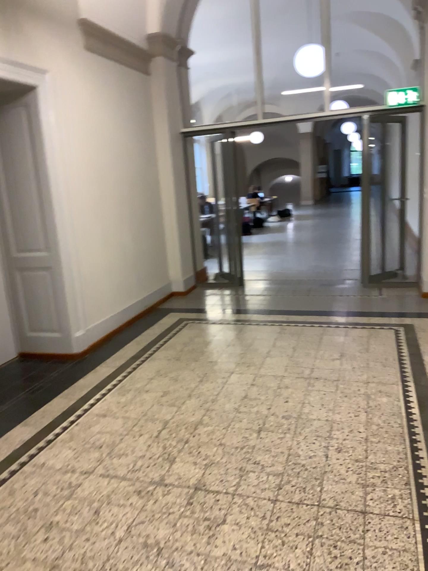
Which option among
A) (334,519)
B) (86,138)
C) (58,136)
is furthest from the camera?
(86,138)

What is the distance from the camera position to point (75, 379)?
3867 millimetres

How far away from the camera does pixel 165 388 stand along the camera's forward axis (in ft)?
11.7

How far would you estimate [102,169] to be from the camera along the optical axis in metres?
4.80

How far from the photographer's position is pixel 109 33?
485 cm

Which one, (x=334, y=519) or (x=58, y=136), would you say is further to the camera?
(x=58, y=136)

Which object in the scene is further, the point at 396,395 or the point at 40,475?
the point at 396,395

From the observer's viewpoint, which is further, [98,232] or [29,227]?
[98,232]

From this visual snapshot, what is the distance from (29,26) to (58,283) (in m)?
2.09

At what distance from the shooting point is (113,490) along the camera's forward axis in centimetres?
240

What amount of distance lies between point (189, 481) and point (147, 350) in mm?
2070

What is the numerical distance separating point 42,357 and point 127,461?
2155 mm

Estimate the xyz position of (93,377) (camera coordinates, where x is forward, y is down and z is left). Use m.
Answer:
(3.88, 0.80, 0.97)

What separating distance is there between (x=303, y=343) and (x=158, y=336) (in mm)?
1433

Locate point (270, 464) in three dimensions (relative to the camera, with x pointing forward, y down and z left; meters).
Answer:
(2.53, 0.98, -0.30)

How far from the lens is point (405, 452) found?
2537 mm

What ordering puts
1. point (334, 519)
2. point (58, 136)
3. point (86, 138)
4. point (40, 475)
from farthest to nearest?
1. point (86, 138)
2. point (58, 136)
3. point (40, 475)
4. point (334, 519)

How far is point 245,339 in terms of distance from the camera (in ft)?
14.8

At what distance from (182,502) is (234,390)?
1236mm

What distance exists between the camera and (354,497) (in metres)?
2.22

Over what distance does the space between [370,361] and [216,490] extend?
6.38 ft

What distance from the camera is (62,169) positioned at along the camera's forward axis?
4.21 m

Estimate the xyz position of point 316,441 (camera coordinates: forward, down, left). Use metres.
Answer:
(2.71, 0.92, -0.59)
